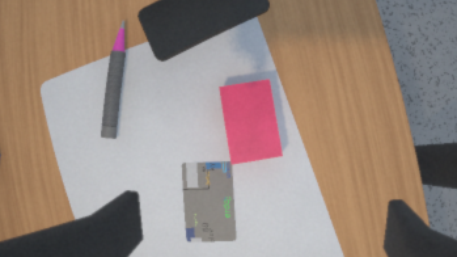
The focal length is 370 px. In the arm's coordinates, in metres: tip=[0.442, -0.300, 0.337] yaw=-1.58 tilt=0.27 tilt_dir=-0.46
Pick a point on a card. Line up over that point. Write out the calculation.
Card: at (208, 201)
Where the gripper would land: (249, 181)
Gap right in the image ≈ -0.043 m
Gap up in the image ≈ -0.023 m
Image right, in the arm's axes = (cos(yaw), sin(yaw)) = (cos(-1.58), sin(-1.58)) = (-0.009, -1.000)
Image up, in the arm's axes = (-sin(yaw), cos(yaw)) = (1.000, -0.009)
Move = gap right · image right + gap up · image up = -0.043 · (-0.009, -1.000) + (-0.023) · (1.000, -0.009) = (-0.023, 0.043) m
New position = tip + move = (0.442, -0.300) + (-0.023, 0.043) = (0.419, -0.257) m
Length of the move = √((-0.023)² + 0.043²) = 0.049 m
Lined up before the move (within 0.02 m)? 0.049 ≥ 0.02, so no
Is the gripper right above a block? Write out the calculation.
Block: at (250, 121)
Where the gripper would land: (249, 181)
Gap right in the image ≈ -0.001 m
Gap up in the image ≈ 0.061 m
Image right, in the arm's axes = (cos(yaw), sin(yaw)) = (cos(-1.58), sin(-1.58)) = (-0.009, -1.000)
Image up, in the arm's axes = (-sin(yaw), cos(yaw)) = (1.000, -0.009)
Move = gap right · image right + gap up · image up = -0.001 · (-0.009, -1.000) + 0.061 · (1.000, -0.009) = (0.061, 0.000) m
New position = tip + move = (0.442, -0.300) + (0.061, 0.000) = (0.503, -0.300) m
Length of the move = √(0.061² + 0.000²) = 0.061 m
Lined up (within 0.02 m)? 0.061 ≥ 0.02, so no
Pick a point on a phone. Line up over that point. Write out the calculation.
Phone: at (202, 11)
Where the gripper would land: (249, 181)
Gap right in the image ≈ -0.059 m
Gap up in the image ≈ 0.182 m
Image right, in the arm's axes = (cos(yaw), sin(yaw)) = (cos(-1.58), sin(-1.58)) = (-0.009, -1.000)
Image up, in the arm's axes = (-sin(yaw), cos(yaw)) = (1.000, -0.009)
Move = gap right · image right + gap up · image up = -0.059 · (-0.009, -1.000) + 0.182 · (1.000, -0.009) = (0.183, 0.057) m
New position = tip + move = (0.442, -0.300) + (0.183, 0.057) = (0.625, -0.243) m
Length of the move = √(0.183² + 0.057²) = 0.192 m
Lined up before the move (within 0.02 m)? 0.192 ≥ 0.02, so no
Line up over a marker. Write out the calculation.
Marker: at (114, 87)
Where the gripper would land: (249, 181)
Gap right in the image ≈ -0.148 m
Gap up in the image ≈ 0.093 m
Image right, in the arm's axes = (cos(yaw), sin(yaw)) = (cos(-1.58), sin(-1.58)) = (-0.009, -1.000)
Image up, in the arm's axes = (-sin(yaw), cos(yaw)) = (1.000, -0.009)
Move = gap right · image right + gap up · image up = -0.148 · (-0.009, -1.000) + 0.093 · (1.000, -0.009) = (0.094, 0.147) m
New position = tip + move = (0.442, -0.300) + (0.094, 0.147) = (0.536, -0.153) m
Length of the move = √(0.094² + 0.147²) = 0.174 m
Lined up before the move (within 0.02 m)? 0.174 ≥ 0.02, so no
